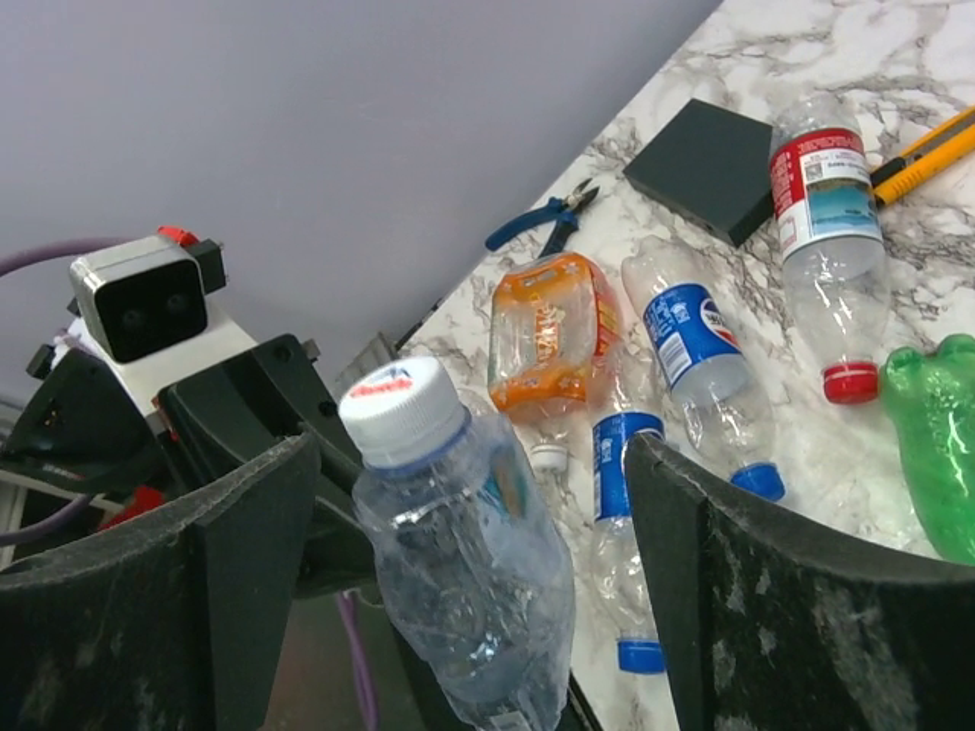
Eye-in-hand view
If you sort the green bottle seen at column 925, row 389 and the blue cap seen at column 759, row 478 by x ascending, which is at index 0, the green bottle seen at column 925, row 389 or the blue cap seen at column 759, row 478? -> the blue cap
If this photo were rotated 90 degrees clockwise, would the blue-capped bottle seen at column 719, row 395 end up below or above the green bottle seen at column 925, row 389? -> above
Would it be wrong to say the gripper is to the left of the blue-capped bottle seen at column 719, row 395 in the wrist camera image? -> no
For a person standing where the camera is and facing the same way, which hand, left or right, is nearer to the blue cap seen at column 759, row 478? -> right
